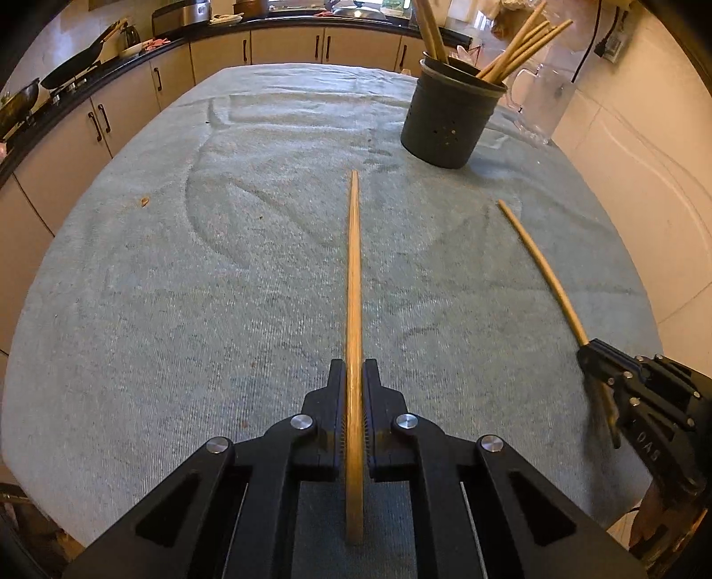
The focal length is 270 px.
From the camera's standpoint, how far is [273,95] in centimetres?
28.4

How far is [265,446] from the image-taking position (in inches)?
2.56

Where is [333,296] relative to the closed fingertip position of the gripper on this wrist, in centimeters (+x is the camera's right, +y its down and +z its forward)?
(-1.1, -3.5, 1.9)

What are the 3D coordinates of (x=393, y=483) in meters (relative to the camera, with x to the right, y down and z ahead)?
(0.018, 0.086, 0.105)

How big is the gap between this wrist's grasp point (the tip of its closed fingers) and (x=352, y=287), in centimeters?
4.5

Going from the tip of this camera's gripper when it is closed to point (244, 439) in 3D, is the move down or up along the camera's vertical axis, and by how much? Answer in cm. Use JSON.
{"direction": "down", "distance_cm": 3.0}

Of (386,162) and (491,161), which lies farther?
(491,161)

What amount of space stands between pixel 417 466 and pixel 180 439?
110mm

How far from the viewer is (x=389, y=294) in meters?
0.155

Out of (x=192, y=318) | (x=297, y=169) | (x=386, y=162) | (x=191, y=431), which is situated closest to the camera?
(x=191, y=431)

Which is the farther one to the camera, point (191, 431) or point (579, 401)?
point (579, 401)

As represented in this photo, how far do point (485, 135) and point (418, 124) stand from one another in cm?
16.9

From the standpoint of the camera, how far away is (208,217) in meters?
0.166

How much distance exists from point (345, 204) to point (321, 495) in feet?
0.585

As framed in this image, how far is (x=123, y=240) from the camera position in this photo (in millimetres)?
148

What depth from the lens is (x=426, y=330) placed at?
147 millimetres

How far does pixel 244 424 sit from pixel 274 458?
6.0 cm

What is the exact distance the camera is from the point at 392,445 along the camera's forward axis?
0.071 meters

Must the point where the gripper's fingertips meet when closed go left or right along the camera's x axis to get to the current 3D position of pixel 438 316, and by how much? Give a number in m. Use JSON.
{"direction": "right", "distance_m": 0.048}

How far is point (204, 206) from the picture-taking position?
0.560 ft

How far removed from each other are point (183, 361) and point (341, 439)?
0.316 ft

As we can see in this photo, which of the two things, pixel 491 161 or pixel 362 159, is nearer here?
pixel 362 159

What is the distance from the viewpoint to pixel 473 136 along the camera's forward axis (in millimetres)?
202

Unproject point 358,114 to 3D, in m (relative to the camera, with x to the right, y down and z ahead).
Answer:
(0.006, -0.214, 0.270)

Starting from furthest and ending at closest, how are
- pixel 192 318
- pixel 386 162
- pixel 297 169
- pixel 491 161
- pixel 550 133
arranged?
1. pixel 550 133
2. pixel 491 161
3. pixel 386 162
4. pixel 297 169
5. pixel 192 318

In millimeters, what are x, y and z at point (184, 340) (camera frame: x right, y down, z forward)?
(-90, 23, 124)

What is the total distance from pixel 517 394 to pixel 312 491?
0.405 feet
